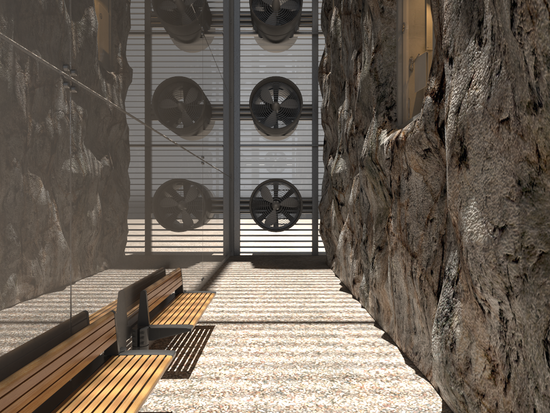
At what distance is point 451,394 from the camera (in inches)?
141

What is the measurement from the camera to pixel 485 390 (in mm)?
3263

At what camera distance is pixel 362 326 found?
6482 mm

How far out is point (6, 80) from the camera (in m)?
2.54

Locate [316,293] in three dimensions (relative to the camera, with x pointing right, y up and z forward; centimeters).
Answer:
(76, -162, 884)

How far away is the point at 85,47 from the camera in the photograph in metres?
3.58

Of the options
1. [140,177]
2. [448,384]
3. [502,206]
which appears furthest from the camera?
[140,177]

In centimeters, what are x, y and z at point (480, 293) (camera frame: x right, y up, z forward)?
(135, -57, 312)

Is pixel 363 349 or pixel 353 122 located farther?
pixel 353 122

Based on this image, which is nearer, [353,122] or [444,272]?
[444,272]

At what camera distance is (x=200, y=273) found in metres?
9.12

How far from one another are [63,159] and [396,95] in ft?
13.9

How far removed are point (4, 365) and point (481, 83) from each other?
330cm

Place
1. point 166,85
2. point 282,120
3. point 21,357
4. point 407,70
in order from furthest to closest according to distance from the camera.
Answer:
1. point 282,120
2. point 166,85
3. point 407,70
4. point 21,357

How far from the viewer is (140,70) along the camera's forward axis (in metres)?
5.07

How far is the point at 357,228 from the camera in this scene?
8420 millimetres

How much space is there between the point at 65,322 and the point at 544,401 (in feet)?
9.92

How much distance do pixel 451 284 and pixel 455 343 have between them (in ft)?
1.51

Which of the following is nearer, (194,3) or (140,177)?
(140,177)

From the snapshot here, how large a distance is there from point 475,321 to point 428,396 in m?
1.14

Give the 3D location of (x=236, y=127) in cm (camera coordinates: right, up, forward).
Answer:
(-125, 257, 1555)

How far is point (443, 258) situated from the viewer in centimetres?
414

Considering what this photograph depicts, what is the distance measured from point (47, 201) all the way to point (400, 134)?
347cm
